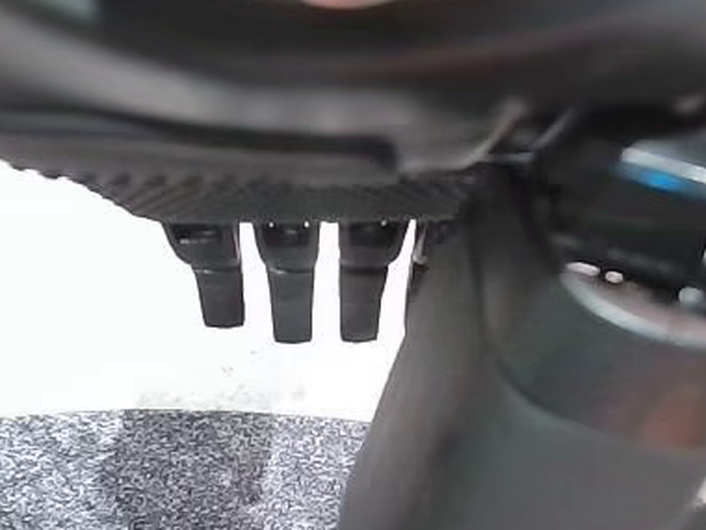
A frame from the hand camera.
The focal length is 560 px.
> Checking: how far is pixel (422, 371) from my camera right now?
0.061 m
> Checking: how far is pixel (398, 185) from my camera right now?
0.074 m
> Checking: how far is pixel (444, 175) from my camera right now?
0.072 m
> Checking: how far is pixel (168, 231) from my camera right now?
0.141 m
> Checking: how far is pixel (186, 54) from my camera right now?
0.049 m
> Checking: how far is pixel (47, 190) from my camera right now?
0.545 m
